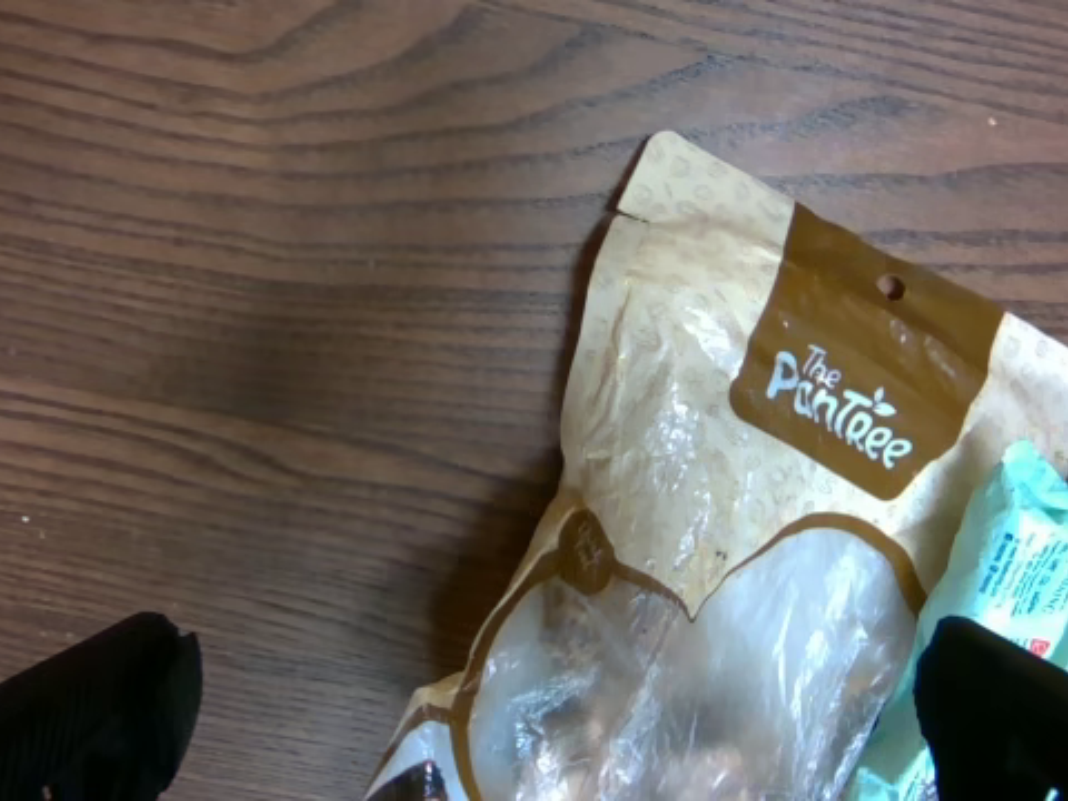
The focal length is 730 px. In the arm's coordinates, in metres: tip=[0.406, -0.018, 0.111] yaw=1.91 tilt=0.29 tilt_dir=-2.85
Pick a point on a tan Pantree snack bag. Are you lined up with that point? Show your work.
Tan Pantree snack bag: pixel (808, 388)
Spot straight below the gripper: (522, 451)
Offset right in the image ≈ 0.072 m
Offset up in the image ≈ 0.023 m
Image right, in the arm's axes = (cos(yaw), sin(yaw)) = (cos(1.91), sin(1.91)) = (-0.333, 0.943)
Image up, in the arm's axes = (-sin(yaw), cos(yaw)) = (-0.943, -0.333)
Move = offset right * image right + offset up * image up = 0.072 * (-0.333, 0.943) + 0.023 * (-0.943, -0.333) = (-0.046, 0.060) m
Goal = tip + move = (0.406, -0.018) + (-0.046, 0.060) = (0.360, 0.042) m
Length of the move = sqrt((-0.046)^2 + 0.060^2) = 0.076 m
Lined up (within 0.02 m)? 0.076 >= 0.02, so no
